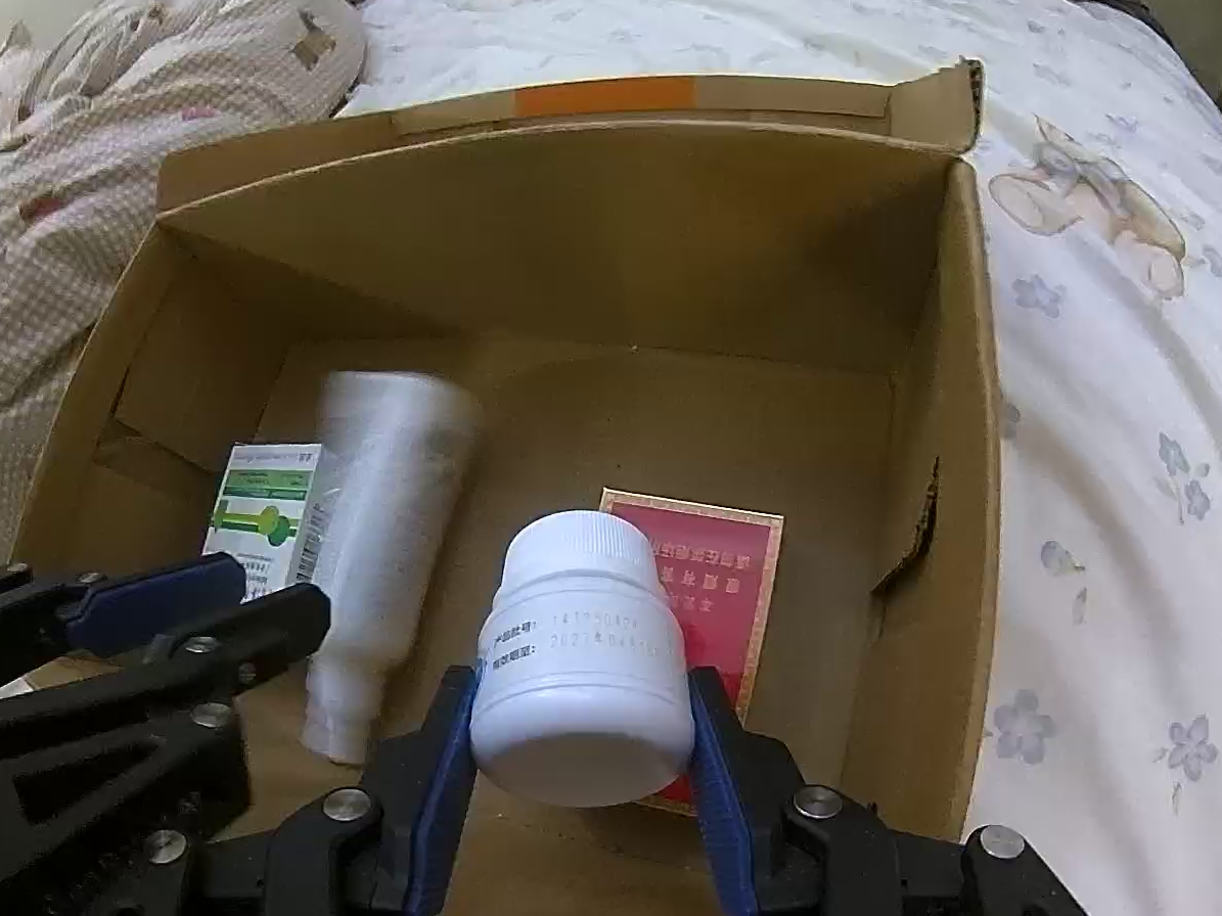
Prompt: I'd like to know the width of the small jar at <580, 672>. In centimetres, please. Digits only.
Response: 3.7

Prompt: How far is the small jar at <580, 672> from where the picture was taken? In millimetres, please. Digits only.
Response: 98

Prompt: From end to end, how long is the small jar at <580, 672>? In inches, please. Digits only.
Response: 2.4

